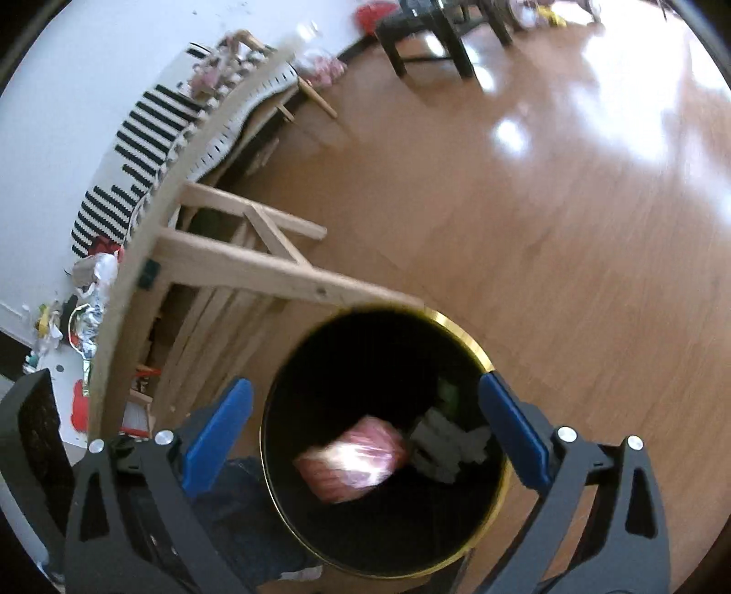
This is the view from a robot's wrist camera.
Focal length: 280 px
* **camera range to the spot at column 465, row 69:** 71 cm.
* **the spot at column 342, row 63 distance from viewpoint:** 143 cm.
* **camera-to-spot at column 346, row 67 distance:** 141 cm.
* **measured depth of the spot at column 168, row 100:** 95 cm.
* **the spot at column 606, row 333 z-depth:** 33 cm.
